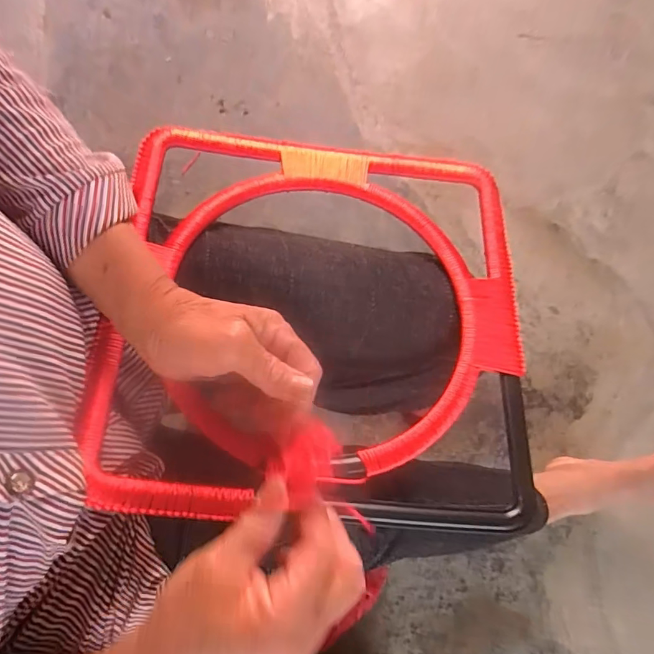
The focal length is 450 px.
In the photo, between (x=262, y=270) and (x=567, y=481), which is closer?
(x=262, y=270)

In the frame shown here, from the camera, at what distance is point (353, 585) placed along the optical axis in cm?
25.3

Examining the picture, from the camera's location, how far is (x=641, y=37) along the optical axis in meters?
1.076

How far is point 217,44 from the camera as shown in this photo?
0.944 m

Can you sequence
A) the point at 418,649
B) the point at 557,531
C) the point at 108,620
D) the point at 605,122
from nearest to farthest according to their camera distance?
the point at 108,620 → the point at 418,649 → the point at 557,531 → the point at 605,122

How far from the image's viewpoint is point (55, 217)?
0.270m

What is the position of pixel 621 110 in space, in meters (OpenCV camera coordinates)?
(0.599, -0.441, 1.033)

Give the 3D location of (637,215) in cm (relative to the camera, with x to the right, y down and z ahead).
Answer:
(58.4, -20.7, 94.4)

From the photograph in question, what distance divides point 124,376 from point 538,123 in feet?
3.073

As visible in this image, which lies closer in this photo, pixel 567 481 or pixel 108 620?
pixel 108 620

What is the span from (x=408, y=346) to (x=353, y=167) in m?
0.178

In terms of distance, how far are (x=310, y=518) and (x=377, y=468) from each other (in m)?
0.095

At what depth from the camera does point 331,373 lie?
1.306ft

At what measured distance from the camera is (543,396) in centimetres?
81.9

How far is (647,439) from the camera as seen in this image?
805 millimetres

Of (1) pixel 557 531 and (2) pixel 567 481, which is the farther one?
(1) pixel 557 531

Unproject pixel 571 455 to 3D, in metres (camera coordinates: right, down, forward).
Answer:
(0.399, 0.218, 0.780)

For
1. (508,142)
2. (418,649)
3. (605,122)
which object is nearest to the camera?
(418,649)

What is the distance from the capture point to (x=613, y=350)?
858 mm

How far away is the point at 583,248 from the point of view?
0.904 meters

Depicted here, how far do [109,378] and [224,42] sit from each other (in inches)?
35.38

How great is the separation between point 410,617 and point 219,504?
55.3 centimetres

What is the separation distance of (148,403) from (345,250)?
8.01 inches
